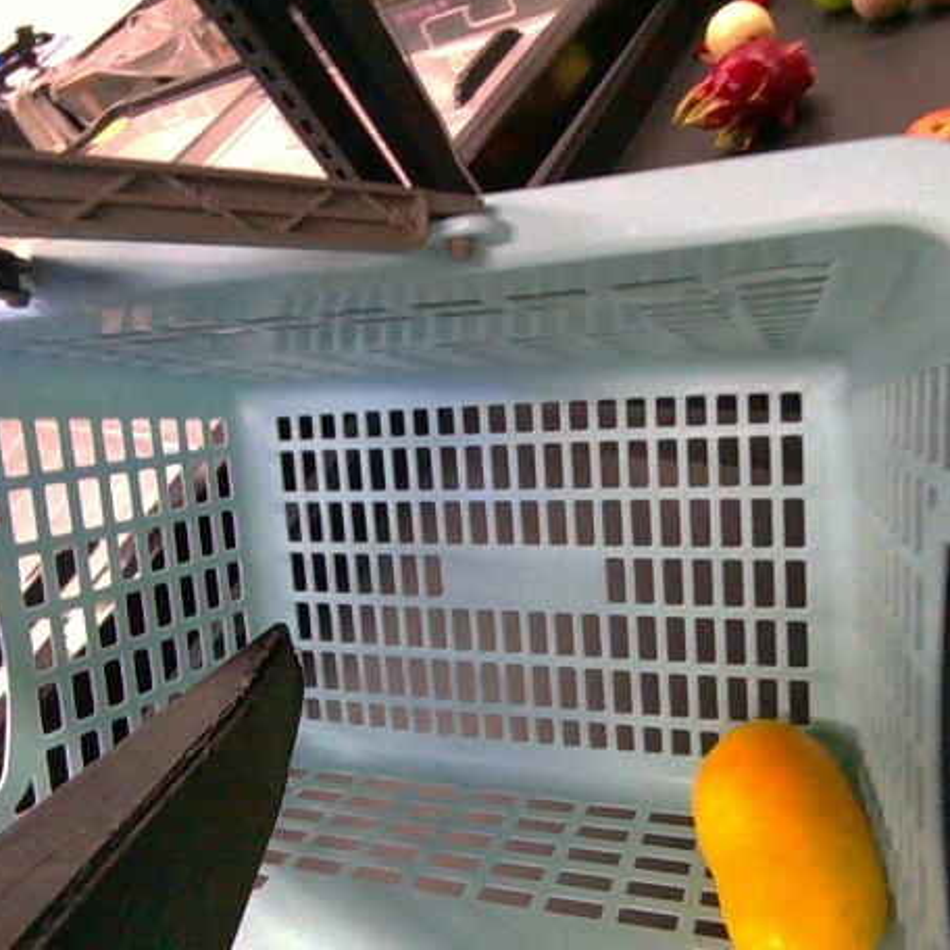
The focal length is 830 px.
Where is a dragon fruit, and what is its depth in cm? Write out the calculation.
Position in the image: (751, 86)
Edge pixels: (719, 134), (791, 43)
Size in pixels = √((791 − 719)² + (134 − 43)²) = 116 px
Real size ≈ 13.3 cm
Depth = focal length × real size / size in pixels = 830 × 13.3 / 116 = 95.2 cm
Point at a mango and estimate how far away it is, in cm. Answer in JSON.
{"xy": [786, 836], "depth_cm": 29.5}
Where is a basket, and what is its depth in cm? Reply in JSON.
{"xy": [513, 578], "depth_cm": 42.0}
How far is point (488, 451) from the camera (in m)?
0.41
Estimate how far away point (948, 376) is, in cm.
19.2
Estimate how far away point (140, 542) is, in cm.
38.3
